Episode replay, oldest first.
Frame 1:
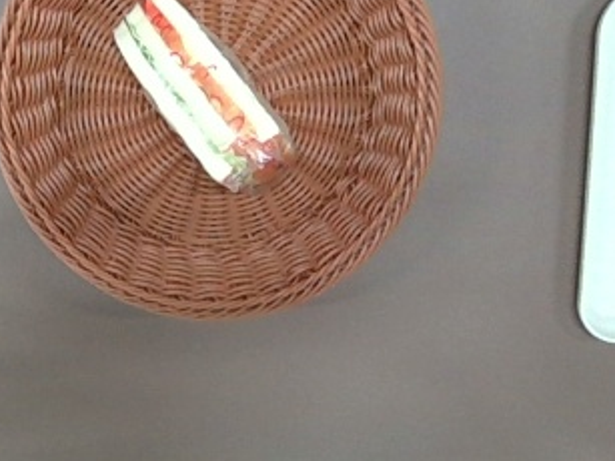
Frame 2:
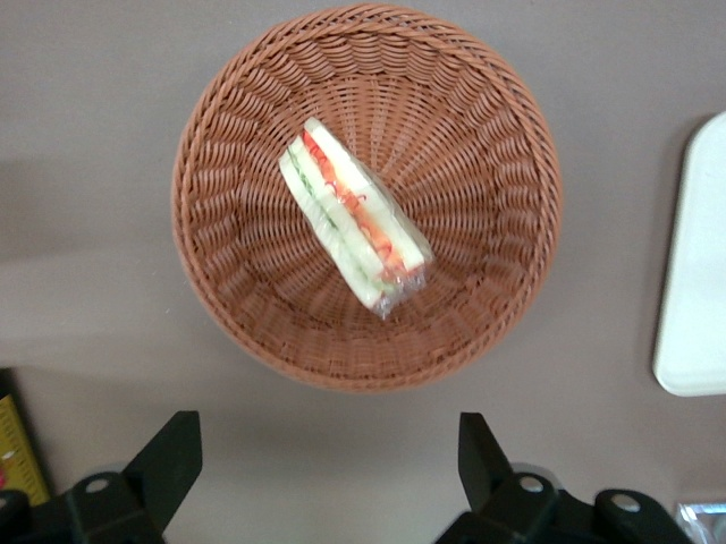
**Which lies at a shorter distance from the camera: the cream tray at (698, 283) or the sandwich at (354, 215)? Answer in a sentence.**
It's the sandwich.

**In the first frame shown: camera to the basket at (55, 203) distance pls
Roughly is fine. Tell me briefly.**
Depth: 520 millimeters.

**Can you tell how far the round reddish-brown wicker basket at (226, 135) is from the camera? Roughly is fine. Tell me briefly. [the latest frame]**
About 329 millimeters from the camera.

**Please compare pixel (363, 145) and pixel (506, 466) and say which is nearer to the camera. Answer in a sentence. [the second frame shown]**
Pixel (506, 466) sits closer.

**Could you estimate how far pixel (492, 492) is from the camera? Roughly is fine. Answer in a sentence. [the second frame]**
It's 110 millimeters away.

